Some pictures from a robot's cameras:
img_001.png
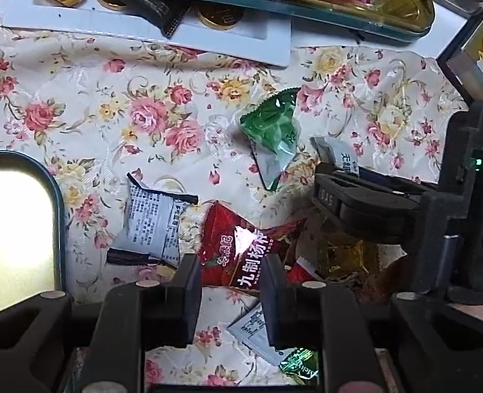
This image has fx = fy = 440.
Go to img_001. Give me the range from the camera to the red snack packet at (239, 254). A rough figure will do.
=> Roughly 30 cm from the viewpoint.
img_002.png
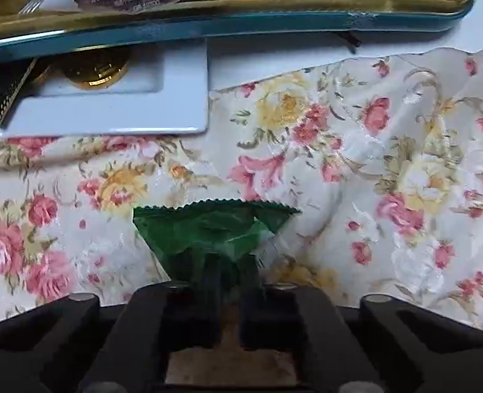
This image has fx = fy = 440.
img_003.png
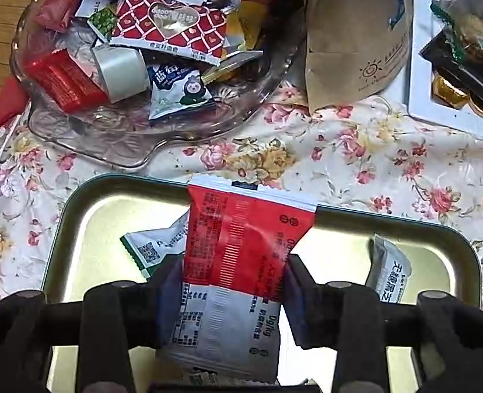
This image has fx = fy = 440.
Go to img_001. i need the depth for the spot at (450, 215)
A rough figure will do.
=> I'd say 18 cm.
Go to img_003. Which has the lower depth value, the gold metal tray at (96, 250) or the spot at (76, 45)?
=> The gold metal tray at (96, 250) sits closer.
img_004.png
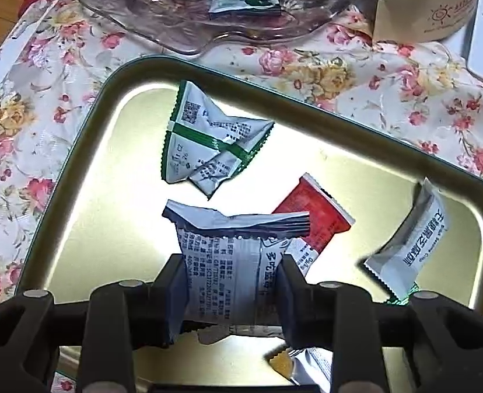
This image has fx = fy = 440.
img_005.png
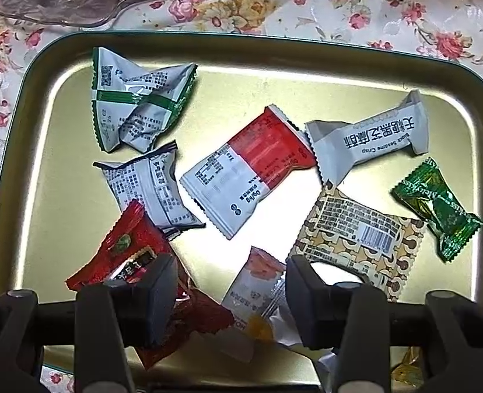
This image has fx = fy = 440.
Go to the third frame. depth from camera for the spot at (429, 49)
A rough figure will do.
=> Looks like 37 cm.
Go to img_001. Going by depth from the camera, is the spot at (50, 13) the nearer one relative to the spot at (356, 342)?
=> no
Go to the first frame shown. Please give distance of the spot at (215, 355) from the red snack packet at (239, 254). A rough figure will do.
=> Just about 8 cm.
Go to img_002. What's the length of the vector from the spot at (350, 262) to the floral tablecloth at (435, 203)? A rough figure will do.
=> My estimate is 6 cm.
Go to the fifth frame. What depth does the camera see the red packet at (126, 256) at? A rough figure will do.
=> Maybe 24 cm.
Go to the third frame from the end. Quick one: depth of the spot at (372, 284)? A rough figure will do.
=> Its depth is about 30 cm.
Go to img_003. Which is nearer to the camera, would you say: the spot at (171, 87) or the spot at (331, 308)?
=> The spot at (331, 308) is the nearer one.
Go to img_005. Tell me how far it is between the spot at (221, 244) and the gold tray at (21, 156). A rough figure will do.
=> About 15 cm, straight-line.
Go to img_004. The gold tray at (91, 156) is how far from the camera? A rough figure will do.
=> That's 28 cm.
